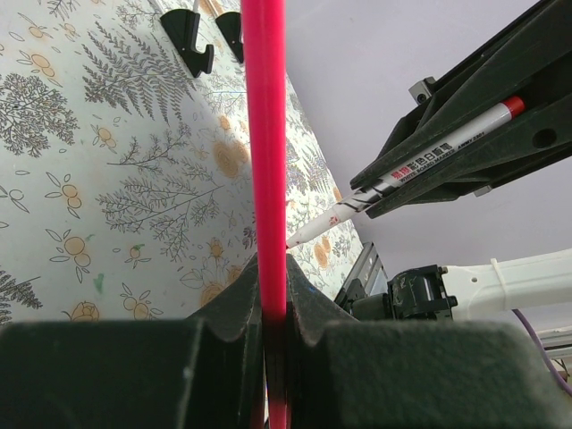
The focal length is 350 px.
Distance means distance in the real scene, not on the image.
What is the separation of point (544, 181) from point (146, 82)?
0.70 meters

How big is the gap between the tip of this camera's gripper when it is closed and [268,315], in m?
0.06

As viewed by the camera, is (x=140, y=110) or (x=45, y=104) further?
(x=140, y=110)

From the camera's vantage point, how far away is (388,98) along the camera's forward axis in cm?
70.8

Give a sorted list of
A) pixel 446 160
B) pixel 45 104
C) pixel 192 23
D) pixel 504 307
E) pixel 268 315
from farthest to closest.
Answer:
pixel 504 307, pixel 192 23, pixel 45 104, pixel 446 160, pixel 268 315

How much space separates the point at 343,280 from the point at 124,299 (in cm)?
41.1

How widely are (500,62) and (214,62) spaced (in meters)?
0.38

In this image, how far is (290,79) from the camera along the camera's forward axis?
2.526 ft

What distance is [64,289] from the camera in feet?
0.65

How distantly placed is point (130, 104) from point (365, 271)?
1.717 ft

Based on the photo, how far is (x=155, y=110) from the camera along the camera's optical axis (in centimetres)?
32.3

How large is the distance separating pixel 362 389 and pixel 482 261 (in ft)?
2.65

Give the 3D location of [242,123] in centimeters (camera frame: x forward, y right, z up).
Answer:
(46.5, -4.8, 12.5)

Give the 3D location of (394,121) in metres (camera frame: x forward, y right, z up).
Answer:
(0.713, 0.236, 0.197)

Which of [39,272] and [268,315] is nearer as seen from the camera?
[268,315]

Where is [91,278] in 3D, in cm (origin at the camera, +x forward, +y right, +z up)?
(21.5, -11.6, -3.7)

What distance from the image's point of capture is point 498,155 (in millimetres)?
156

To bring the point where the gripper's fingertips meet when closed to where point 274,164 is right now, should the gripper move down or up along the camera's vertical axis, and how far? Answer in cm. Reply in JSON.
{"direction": "up", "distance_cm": 2.8}

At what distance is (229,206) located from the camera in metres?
0.37

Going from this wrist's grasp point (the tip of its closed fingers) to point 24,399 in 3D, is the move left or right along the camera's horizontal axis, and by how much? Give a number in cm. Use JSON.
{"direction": "left", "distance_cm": 2.0}

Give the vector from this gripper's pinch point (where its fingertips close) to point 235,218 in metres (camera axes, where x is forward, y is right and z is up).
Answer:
(0.224, -0.045, 0.017)

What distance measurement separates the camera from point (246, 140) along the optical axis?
45.8cm

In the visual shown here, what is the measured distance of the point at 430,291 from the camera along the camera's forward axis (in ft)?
1.49

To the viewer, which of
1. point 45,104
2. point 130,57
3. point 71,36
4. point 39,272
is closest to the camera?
point 39,272

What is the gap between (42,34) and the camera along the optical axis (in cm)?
24.7

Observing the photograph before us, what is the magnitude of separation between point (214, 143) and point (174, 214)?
12.5 cm

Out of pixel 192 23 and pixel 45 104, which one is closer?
pixel 45 104
